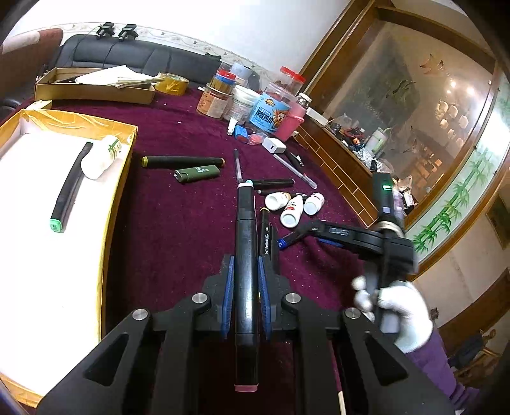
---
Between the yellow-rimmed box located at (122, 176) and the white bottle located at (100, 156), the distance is 4.1 cm.
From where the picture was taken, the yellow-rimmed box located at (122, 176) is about 17.0 cm away.
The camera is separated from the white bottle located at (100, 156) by 16.7 cm.
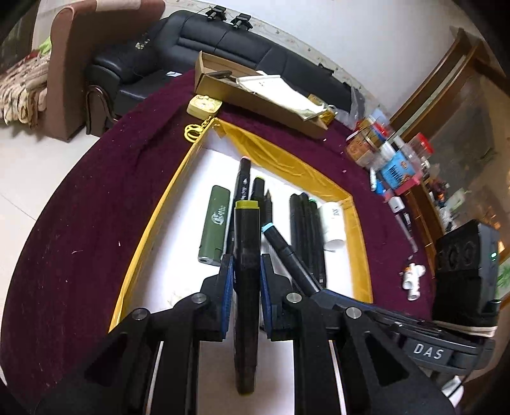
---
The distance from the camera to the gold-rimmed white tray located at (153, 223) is 11.4 cm.
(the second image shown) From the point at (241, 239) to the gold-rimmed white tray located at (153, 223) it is 5.6 cm.
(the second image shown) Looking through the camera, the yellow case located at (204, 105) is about 26.1 cm away.
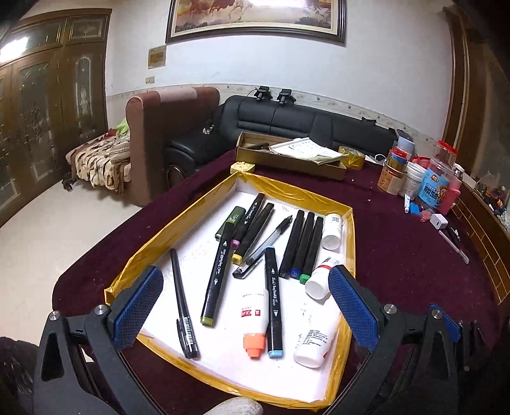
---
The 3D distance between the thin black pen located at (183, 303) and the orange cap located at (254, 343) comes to 8.3 cm.
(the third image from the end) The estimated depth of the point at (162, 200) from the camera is 21.9 cm.
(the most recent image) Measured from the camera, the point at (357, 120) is 133.7 cm away.
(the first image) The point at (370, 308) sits 16.8 cm from the camera.
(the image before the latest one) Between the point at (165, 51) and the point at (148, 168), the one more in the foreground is the point at (148, 168).
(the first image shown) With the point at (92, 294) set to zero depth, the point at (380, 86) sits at 89.4 cm.
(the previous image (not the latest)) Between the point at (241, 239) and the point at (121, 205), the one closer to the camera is the point at (241, 239).
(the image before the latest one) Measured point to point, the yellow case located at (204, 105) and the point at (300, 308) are 28.6 cm apart.
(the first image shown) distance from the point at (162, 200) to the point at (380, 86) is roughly 165.6 cm
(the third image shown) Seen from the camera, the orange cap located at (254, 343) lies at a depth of 14.6 cm.
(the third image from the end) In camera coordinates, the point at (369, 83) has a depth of 108.3 cm.
